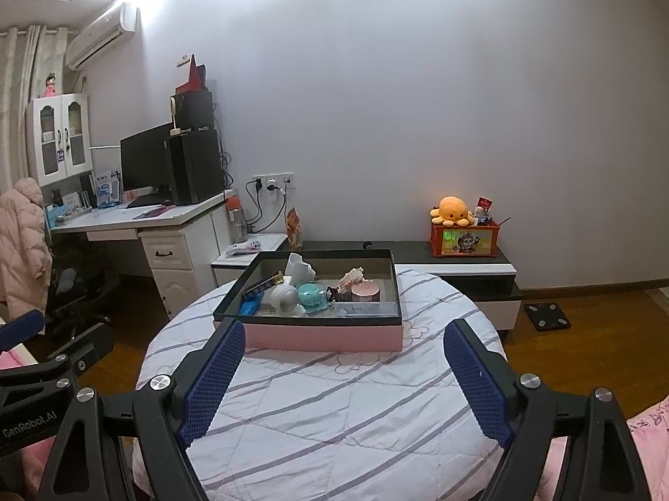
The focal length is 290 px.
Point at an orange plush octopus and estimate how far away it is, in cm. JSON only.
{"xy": [452, 210], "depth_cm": 130.3}
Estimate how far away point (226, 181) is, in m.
1.614
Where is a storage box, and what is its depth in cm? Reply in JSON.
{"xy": [473, 240], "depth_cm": 132.4}
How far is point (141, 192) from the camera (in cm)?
170.1
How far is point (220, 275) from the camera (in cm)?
140.5
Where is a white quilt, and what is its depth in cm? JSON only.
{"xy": [315, 444], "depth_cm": 26.1}
